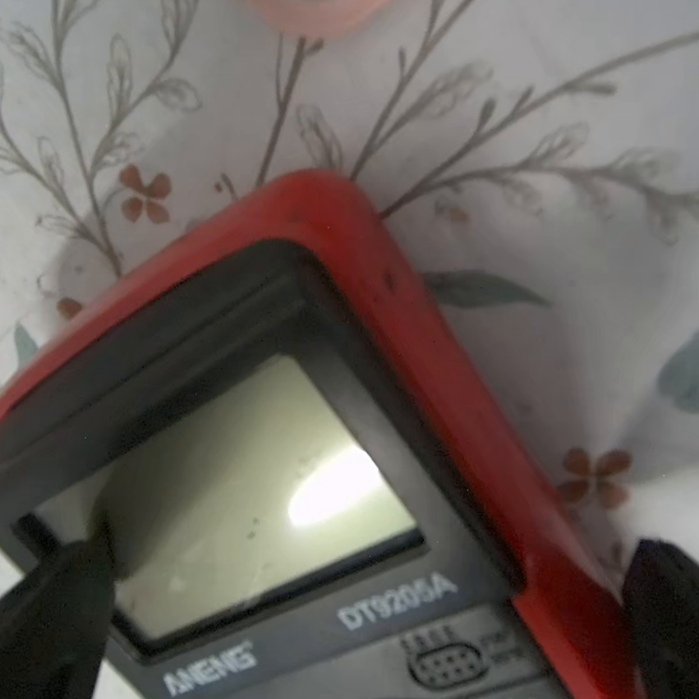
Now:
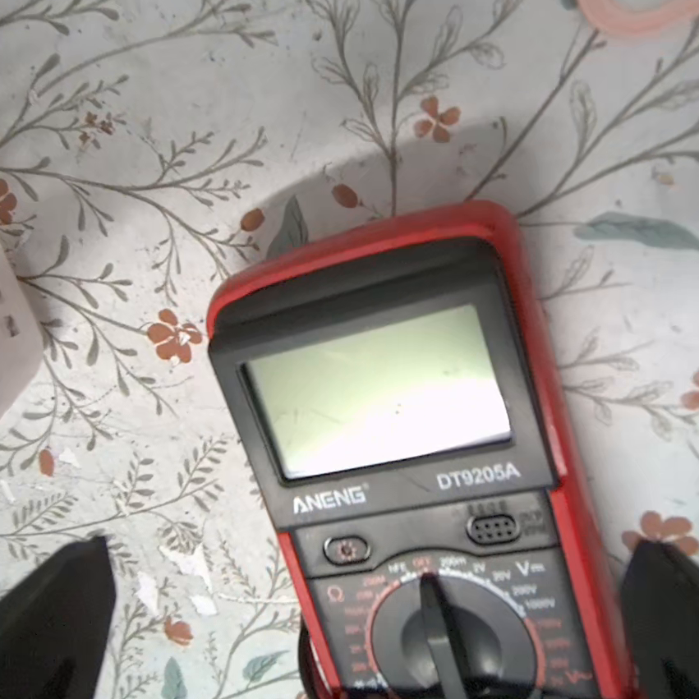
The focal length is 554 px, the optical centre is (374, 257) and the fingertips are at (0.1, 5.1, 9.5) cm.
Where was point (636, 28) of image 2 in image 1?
[333, 19]
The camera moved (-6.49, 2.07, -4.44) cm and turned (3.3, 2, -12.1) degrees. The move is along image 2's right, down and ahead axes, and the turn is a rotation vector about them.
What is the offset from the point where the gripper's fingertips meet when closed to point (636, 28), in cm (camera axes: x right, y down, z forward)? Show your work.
Same point in image 1: (333, 19)
Lens distortion: small
Corrected for the turn = (333, 19) rotated by (-3.3, -2, 12.1) degrees = (361, 50)
Parallax in x = 361 - 636 = -275 px
Pixels from centre = 361 - 374 = -13 px
Depth = (focal length * move right - pixels from centre * move ahead) / parallax = (554 * (-6.49) - (-13) * (-4.44)) / (-275) = (-3595.46 - 57.72) / (-275) = -3653.18 / (-275) = 13.3 cm
Right of the camera ~ 6.3 cm
Down from the camera ~ -5.1 cm
Offset = (right, down, depth) - fingertips = (6.3, -5.1, 13.3) - (0.1, 5.1, 9.5) = (6.2, -10.2, 3.8) cm
Between the fingers? no
